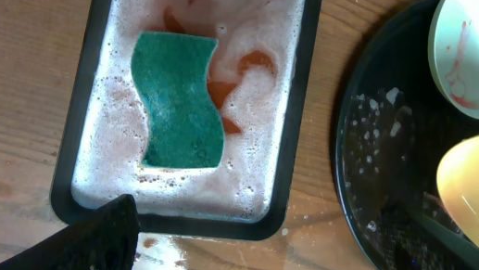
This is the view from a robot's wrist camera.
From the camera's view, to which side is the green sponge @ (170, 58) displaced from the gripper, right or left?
left

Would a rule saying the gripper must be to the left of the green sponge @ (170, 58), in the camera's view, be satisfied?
no

